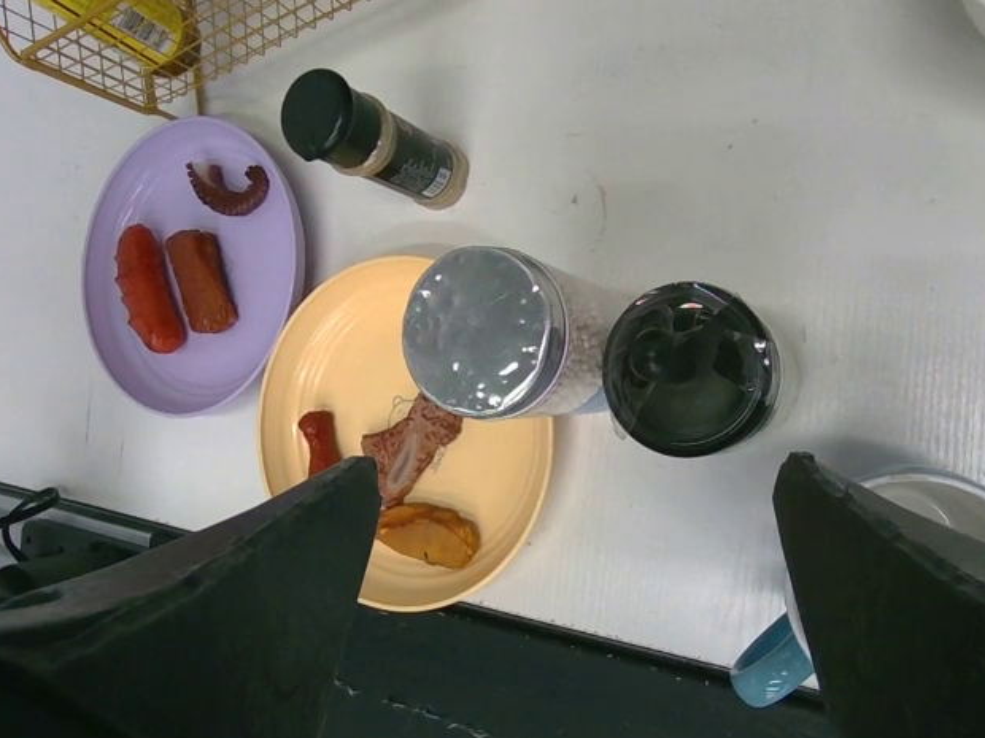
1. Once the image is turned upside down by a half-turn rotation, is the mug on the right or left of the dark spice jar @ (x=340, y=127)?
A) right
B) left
B) left
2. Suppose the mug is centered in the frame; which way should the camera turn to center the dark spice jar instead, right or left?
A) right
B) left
B) left
